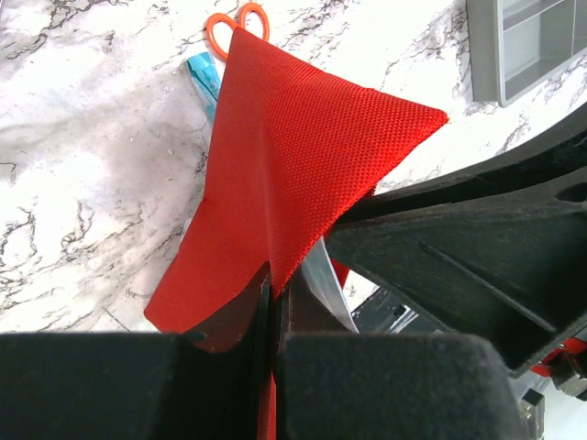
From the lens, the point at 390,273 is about 13.1 cm away.
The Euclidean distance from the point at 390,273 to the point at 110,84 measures 18.0 cm.
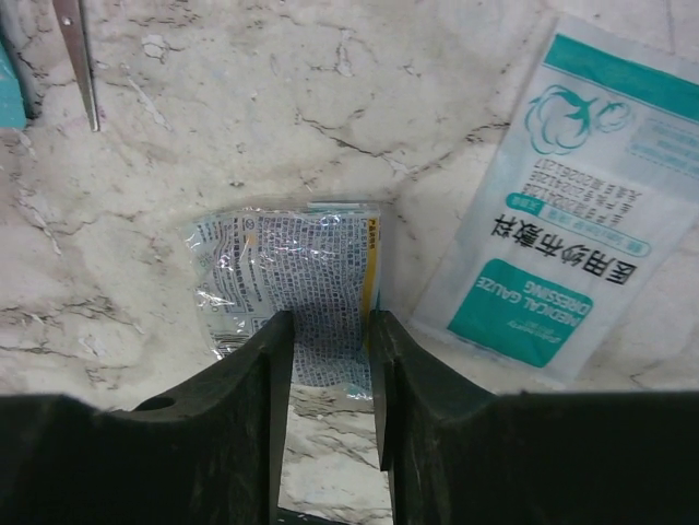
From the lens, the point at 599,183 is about 11.7 cm away.
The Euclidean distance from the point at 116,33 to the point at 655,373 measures 20.2 cm.
